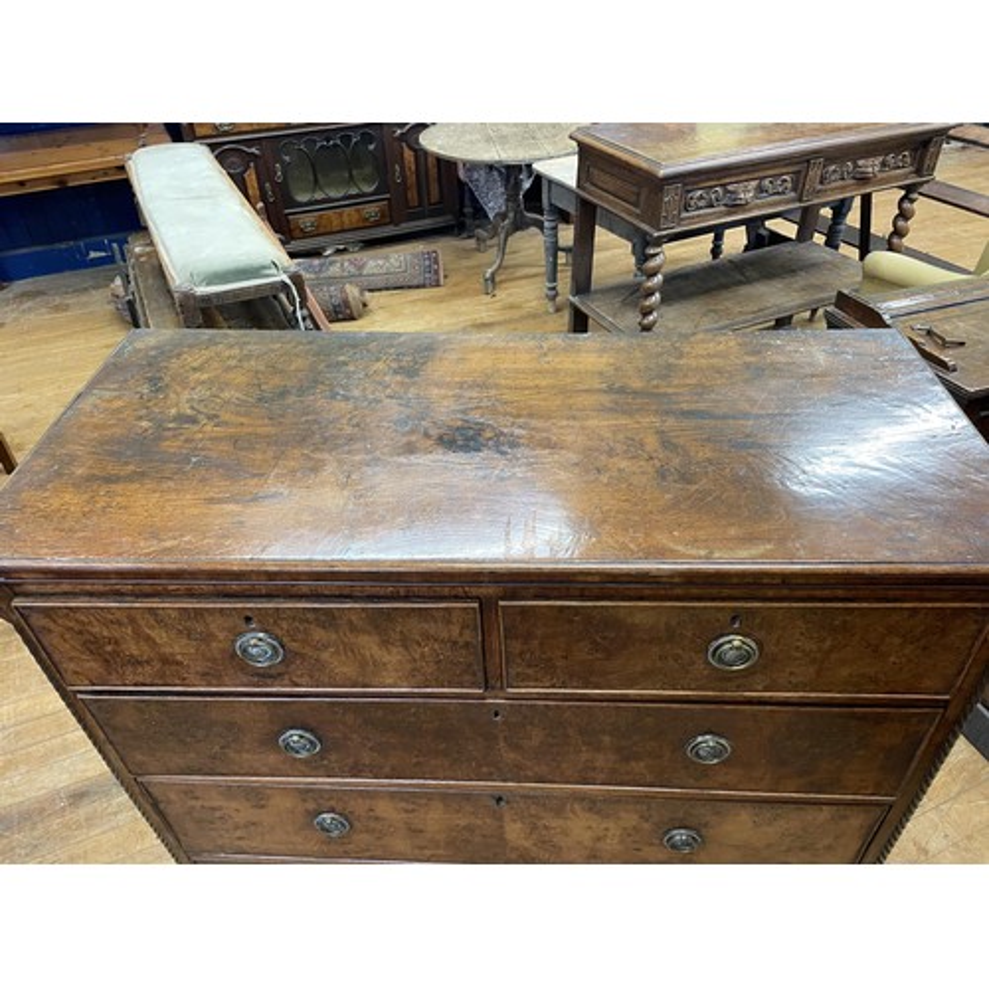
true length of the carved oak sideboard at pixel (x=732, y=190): 1.23m
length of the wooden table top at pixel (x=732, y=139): 1.17m
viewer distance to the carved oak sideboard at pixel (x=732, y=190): 3.43m
